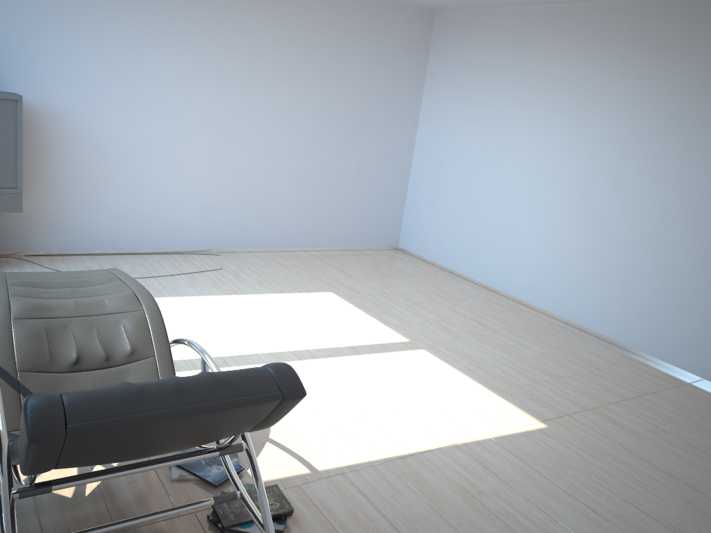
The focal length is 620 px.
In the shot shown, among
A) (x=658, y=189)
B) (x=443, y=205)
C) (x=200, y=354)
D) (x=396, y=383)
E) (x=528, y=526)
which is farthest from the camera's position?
(x=443, y=205)

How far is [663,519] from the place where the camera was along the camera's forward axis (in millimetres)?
3026

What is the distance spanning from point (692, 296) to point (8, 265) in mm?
5711

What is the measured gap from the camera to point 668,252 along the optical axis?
5.08 m

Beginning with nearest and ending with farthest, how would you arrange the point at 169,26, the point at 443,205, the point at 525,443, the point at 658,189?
the point at 525,443 < the point at 658,189 < the point at 169,26 < the point at 443,205

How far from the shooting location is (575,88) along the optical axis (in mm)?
5775

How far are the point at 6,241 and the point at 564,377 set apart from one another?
4892 millimetres

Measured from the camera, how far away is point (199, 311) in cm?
489

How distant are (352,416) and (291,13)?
4.49 metres

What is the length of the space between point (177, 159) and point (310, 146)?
1518 mm

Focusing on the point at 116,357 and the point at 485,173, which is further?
the point at 485,173

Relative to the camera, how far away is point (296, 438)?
327cm

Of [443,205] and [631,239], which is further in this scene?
[443,205]

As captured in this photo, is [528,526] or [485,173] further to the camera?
[485,173]

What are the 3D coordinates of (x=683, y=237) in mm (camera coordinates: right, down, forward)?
(2654, -233, 4980)

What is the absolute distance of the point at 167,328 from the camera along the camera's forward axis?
446cm

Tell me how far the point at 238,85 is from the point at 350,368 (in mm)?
3450

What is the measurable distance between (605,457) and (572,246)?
2.72 meters

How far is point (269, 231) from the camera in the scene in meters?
6.94

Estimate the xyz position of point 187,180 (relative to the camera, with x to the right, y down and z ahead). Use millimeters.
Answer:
(-1709, -877, 6250)

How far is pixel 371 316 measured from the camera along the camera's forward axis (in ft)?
17.5

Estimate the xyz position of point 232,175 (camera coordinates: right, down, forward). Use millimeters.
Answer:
(-1301, -964, 6500)

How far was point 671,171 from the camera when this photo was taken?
16.6 ft
